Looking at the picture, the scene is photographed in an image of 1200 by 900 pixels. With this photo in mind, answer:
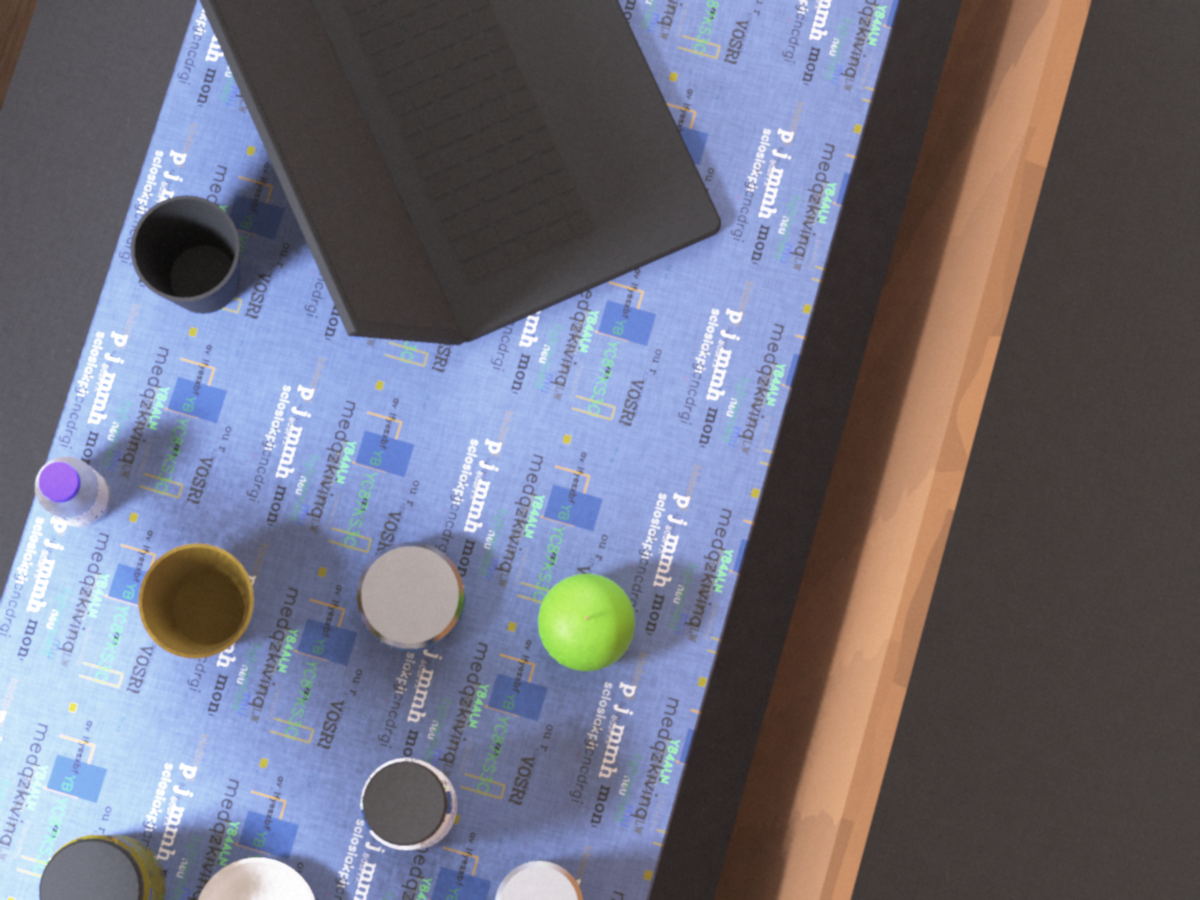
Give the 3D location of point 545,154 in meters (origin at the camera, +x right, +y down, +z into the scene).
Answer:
(-0.045, -0.242, 2.079)

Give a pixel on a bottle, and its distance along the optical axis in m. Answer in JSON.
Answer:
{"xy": [73, 492], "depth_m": 1.944}

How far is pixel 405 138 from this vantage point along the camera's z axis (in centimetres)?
208.0

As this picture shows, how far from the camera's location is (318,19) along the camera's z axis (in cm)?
208.8

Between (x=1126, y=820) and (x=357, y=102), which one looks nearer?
(x=357, y=102)

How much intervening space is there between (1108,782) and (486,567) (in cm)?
102.9

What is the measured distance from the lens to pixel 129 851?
6.287 ft

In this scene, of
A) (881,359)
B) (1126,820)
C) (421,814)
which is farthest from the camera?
(1126,820)

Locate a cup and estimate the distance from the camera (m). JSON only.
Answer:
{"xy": [195, 601], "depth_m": 2.027}

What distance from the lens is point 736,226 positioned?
82.10 inches

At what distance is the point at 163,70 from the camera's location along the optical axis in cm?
289.7

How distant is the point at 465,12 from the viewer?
209.7cm

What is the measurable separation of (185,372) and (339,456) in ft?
0.471

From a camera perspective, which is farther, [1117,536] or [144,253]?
[1117,536]

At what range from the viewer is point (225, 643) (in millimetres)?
1976

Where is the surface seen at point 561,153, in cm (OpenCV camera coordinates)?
(-3.2, -24.3, 208.0)

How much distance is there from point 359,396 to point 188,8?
100.7 centimetres

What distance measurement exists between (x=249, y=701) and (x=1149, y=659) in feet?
3.903

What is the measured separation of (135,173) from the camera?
9.442ft
